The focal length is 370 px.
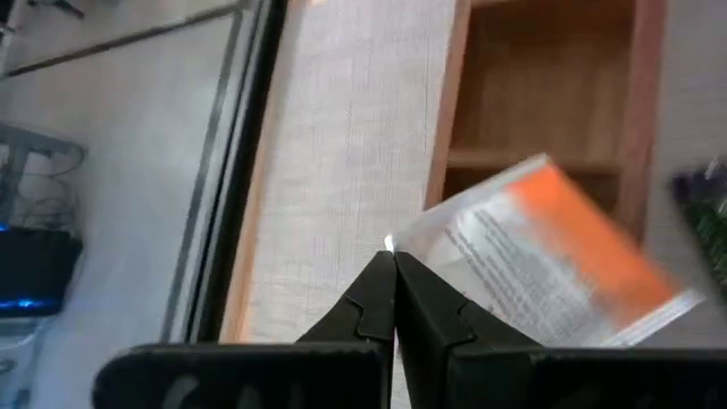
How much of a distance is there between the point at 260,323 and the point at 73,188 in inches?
112.16

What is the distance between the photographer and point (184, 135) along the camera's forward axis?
6.243 ft

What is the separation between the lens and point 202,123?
1.843 m

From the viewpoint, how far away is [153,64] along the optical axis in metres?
2.224

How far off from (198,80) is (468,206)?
2146 millimetres

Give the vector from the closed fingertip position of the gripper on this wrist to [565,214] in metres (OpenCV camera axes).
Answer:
(0.057, -0.017, 0.014)

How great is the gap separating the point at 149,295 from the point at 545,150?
2000 mm

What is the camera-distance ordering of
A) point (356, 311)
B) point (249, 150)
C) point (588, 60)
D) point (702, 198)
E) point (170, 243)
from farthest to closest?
point (170, 243) → point (249, 150) → point (588, 60) → point (702, 198) → point (356, 311)

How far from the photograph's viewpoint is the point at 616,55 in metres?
0.173

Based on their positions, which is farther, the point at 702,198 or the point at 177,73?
the point at 177,73

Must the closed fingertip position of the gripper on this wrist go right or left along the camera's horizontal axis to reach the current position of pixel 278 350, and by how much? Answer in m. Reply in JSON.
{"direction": "left", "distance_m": 0.018}

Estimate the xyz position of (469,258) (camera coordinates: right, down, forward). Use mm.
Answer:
(33, 16, 117)

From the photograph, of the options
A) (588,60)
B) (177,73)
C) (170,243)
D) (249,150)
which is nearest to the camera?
(588,60)

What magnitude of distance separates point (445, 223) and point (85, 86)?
3352 millimetres

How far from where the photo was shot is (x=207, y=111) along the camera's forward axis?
1.841m

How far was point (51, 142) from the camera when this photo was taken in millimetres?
2349

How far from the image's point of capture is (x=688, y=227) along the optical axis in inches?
5.92

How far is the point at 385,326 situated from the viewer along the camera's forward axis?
0.212 feet

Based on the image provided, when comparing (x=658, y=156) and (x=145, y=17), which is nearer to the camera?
(x=658, y=156)

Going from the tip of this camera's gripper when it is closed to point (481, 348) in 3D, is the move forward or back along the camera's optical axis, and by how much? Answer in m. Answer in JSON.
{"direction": "back", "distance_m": 0.052}

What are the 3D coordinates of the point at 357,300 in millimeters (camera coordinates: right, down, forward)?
(-2, 19, 75)

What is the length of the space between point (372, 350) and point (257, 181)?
0.886 ft

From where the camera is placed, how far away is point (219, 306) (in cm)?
27.6

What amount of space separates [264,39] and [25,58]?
4.509 m

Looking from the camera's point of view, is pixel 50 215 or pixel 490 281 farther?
pixel 50 215

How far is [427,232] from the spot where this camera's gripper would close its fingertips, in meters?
0.019

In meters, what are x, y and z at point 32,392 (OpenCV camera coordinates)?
(-1.938, 1.071, 2.122)
